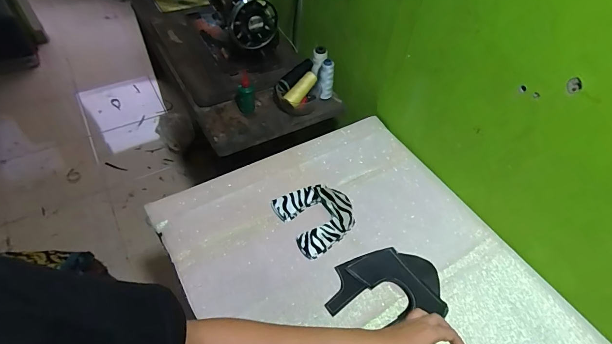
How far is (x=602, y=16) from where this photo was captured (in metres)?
0.454

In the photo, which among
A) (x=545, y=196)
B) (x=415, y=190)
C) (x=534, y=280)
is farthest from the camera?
(x=415, y=190)

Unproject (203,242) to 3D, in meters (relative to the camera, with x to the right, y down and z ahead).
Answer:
(-0.202, 0.140, 0.685)

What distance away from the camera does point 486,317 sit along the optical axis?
2.033ft

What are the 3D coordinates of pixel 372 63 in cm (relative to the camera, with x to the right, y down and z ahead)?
(17.7, -28.9, 93.1)

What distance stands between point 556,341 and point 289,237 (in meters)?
0.507

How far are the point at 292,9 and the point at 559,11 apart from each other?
0.850m

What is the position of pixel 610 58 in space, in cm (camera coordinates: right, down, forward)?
(40.5, -15.1, 46.1)

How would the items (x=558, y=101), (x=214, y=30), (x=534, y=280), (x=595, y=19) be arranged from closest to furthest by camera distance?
(x=595, y=19)
(x=558, y=101)
(x=534, y=280)
(x=214, y=30)

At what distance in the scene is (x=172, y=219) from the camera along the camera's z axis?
70.6cm

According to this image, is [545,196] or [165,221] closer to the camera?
[545,196]

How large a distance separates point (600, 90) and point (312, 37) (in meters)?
0.799

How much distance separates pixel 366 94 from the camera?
979 millimetres

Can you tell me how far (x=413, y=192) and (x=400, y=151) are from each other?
0.127 meters

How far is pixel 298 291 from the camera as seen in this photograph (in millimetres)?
633

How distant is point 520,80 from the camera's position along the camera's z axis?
583mm

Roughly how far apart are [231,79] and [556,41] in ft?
2.523

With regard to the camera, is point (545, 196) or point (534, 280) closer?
point (545, 196)

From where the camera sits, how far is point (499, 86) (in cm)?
62.0

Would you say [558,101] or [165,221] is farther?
[165,221]

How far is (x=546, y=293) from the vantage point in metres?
0.651

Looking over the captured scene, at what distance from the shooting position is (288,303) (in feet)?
2.031

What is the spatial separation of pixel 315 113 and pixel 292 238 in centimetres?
40.5
